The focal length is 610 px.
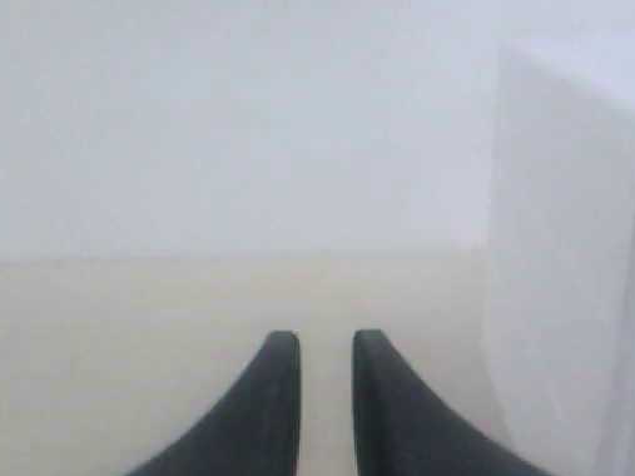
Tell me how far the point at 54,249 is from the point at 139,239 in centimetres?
8.6

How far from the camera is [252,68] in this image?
21.23 inches

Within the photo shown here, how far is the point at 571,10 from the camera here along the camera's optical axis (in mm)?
508

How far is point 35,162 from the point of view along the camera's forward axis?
58.4 centimetres

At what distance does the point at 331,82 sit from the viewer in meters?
0.541

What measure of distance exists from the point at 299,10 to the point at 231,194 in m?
0.179

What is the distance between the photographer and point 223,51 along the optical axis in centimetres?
53.5

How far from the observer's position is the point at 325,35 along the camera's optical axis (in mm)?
525

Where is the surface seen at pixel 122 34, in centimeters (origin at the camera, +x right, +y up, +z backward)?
(-16.7, 17.4, -53.3)

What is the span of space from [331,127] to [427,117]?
0.087 m

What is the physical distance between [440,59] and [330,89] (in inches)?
3.87

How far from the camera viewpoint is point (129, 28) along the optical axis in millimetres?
530

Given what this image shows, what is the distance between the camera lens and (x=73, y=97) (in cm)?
55.7

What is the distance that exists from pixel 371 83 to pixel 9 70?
0.318 m

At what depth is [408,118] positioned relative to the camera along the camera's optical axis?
0.550 meters

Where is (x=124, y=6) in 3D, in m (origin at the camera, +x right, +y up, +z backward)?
(-0.162, 0.194, -0.523)

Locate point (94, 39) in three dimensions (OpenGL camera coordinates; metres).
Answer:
(-0.191, 0.171, -0.536)

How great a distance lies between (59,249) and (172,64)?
8.73 inches
